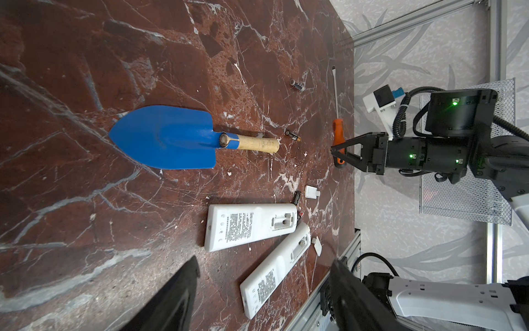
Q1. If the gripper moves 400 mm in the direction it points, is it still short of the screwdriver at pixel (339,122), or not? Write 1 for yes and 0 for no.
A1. 0

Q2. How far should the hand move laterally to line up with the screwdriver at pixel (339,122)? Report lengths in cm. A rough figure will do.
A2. Right 17 cm.

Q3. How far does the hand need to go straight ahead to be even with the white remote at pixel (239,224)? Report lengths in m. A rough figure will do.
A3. About 0.12 m.

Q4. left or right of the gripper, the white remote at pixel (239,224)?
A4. Left.

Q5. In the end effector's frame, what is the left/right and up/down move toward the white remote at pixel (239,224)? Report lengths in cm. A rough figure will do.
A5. Left 3 cm, down 8 cm.

